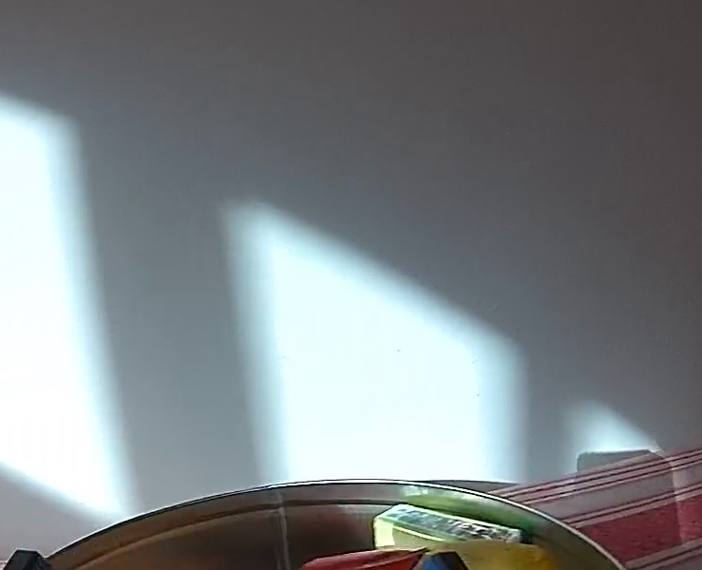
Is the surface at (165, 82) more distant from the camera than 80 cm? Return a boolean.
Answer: false
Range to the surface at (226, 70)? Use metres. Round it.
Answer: 0.38 m
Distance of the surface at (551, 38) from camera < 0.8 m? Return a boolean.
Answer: true
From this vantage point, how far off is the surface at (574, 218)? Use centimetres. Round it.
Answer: 43 cm
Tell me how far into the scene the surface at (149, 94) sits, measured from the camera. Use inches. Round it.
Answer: 15 in
